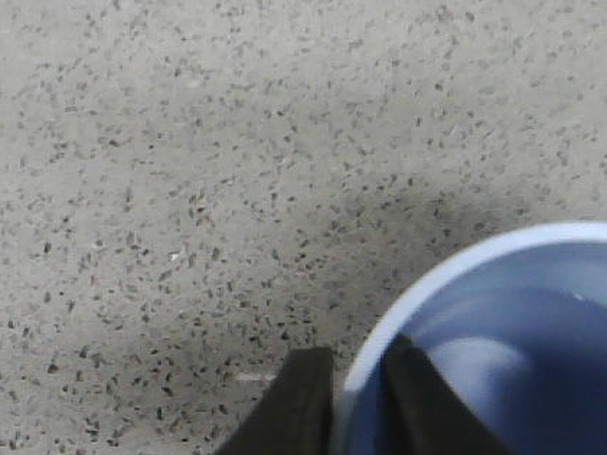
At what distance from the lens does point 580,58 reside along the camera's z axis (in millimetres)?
216

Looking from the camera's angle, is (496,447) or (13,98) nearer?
(496,447)

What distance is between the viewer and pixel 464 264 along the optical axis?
0.386ft

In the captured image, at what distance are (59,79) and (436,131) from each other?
11.4 cm

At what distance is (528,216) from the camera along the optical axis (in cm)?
20.7

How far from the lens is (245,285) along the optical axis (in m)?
0.20

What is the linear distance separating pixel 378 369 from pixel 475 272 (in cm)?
2.7

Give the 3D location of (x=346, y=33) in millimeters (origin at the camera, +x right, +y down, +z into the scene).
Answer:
(13, -60, 219)

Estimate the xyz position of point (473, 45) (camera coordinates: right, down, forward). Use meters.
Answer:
(0.053, -0.057, 0.217)

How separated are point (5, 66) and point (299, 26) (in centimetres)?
8.8

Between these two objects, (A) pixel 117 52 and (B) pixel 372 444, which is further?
(A) pixel 117 52

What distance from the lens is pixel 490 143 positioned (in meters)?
0.21

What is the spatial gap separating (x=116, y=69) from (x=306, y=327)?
3.79 inches

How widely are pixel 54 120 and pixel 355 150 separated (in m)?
0.09

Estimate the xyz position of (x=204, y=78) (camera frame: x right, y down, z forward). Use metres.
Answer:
(-0.030, -0.045, 0.217)

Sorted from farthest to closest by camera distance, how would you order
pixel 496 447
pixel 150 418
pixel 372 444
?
1. pixel 150 418
2. pixel 372 444
3. pixel 496 447

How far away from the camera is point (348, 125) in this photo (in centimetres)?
21.3

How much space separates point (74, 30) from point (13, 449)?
0.12 m

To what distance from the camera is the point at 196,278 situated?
0.21m

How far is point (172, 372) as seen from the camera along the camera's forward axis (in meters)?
0.20

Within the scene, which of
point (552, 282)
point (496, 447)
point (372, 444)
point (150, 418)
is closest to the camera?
point (496, 447)

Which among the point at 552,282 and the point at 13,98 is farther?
the point at 13,98

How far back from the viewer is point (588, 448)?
0.536ft
